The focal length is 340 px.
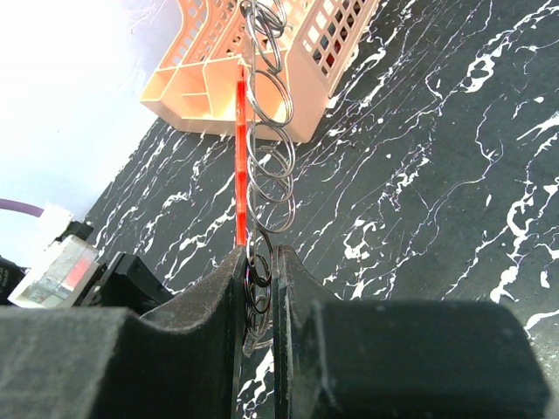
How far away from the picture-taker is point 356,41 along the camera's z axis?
1.442 ft

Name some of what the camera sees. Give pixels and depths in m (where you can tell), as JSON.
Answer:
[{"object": "red strip", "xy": [240, 167]}, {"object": "organizer", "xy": [192, 82], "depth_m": 0.537}]

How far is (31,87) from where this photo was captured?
607 millimetres

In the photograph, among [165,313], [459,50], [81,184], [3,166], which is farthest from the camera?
[81,184]

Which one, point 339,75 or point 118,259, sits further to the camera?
point 339,75

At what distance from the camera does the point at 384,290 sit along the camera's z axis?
28.5cm

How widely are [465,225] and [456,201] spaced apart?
0.023m

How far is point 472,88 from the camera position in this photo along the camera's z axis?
12.45 inches

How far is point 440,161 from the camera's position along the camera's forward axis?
304 millimetres

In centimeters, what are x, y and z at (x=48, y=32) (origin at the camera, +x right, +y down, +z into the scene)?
(-40.0, -31.1, 58.6)

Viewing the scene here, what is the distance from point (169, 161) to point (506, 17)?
1.666ft

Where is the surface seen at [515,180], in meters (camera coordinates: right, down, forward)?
(0.181, -0.025, 0.261)

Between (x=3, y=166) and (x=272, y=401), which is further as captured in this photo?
(x=3, y=166)

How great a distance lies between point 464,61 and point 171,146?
0.480m

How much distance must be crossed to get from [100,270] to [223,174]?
24.7 centimetres

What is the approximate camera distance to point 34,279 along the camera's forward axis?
0.227m

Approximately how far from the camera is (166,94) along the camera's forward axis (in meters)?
0.521

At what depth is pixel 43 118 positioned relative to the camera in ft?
2.087
